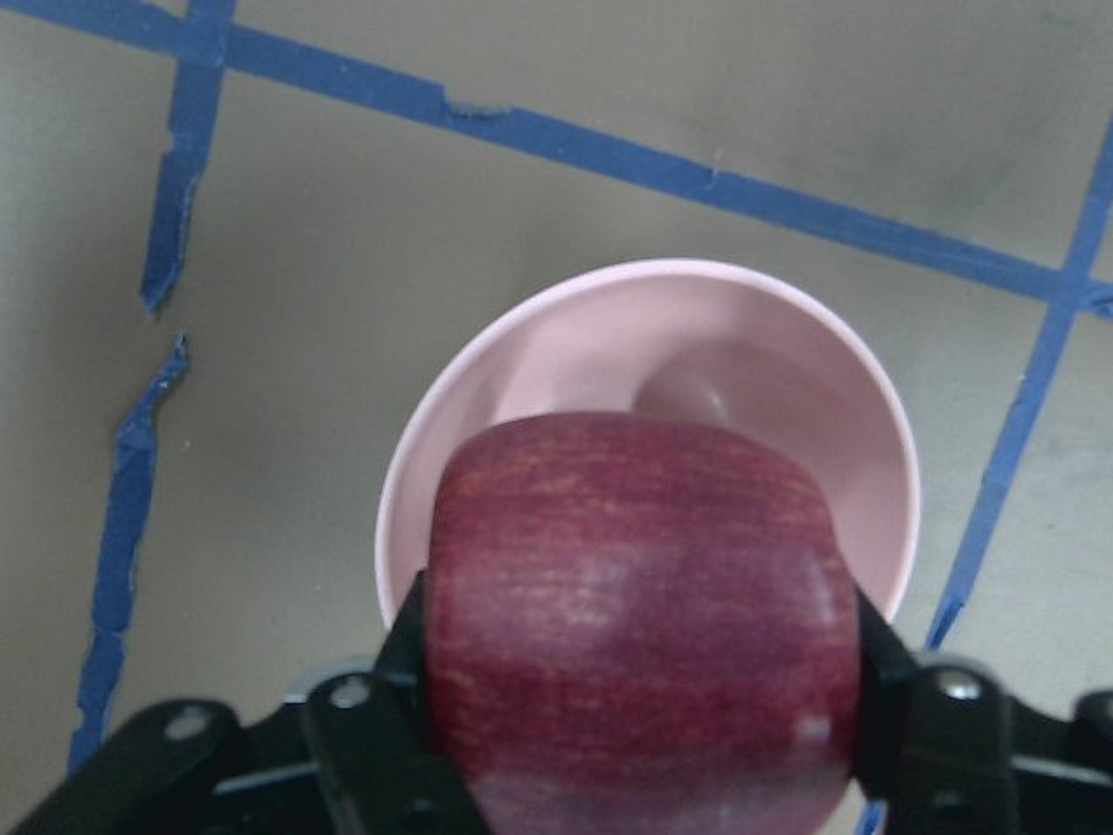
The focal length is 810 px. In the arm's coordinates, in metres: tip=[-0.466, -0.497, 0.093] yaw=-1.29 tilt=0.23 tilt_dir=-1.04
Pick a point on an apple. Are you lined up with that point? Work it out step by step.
Apple: at (644, 609)
Spot straight below the gripper: (629, 612)
Offset right in the image ≈ -0.007 m
Offset up in the image ≈ 0.015 m
Image right, in the arm's axes = (cos(yaw), sin(yaw)) = (cos(-1.29), sin(-1.29)) = (0.277, -0.961)
Image up, in the arm's axes = (-sin(yaw), cos(yaw)) = (0.961, 0.277)
Move = offset right · image right + offset up · image up = -0.007 · (0.277, -0.961) + 0.015 · (0.961, 0.277) = (0.012, 0.011) m
Goal = tip + move = (-0.466, -0.497) + (0.012, 0.011) = (-0.454, -0.486) m
Distance to move = √(0.012² + 0.011²) = 0.016 m
Lined up (within 0.02 m)? 0.016 < 0.02, so yes
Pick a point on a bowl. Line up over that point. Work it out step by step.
Bowl: at (696, 333)
Spot straight below the gripper: (629, 612)
Offset right in the image ≈ 0.037 m
Offset up in the image ≈ 0.051 m
Image right, in the arm's axes = (cos(yaw), sin(yaw)) = (cos(-1.29), sin(-1.29)) = (0.277, -0.961)
Image up, in the arm's axes = (-sin(yaw), cos(yaw)) = (0.961, 0.277)
Move = offset right · image right + offset up · image up = 0.037 · (0.277, -0.961) + 0.051 · (0.961, 0.277) = (0.059, -0.021) m
Goal = tip + move = (-0.466, -0.497) + (0.059, -0.021) = (-0.407, -0.518) m
Distance to move = √(0.059² + (-0.021)²) = 0.063 m
Lined up to begin with (within 0.02 m)? 0.063 ≥ 0.02, so no
